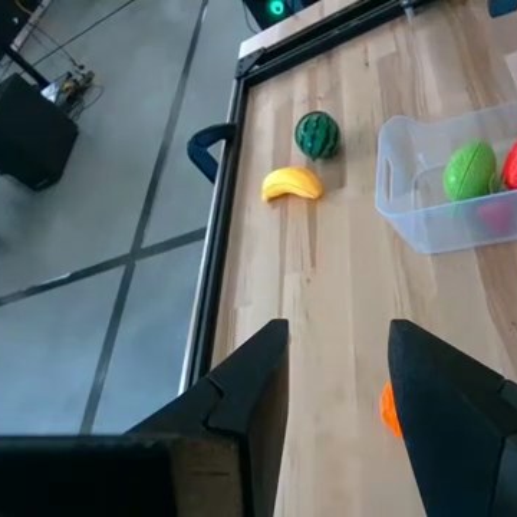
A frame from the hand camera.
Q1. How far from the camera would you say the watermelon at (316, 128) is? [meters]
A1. 0.61 m.

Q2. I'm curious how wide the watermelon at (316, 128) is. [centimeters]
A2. 6 cm.

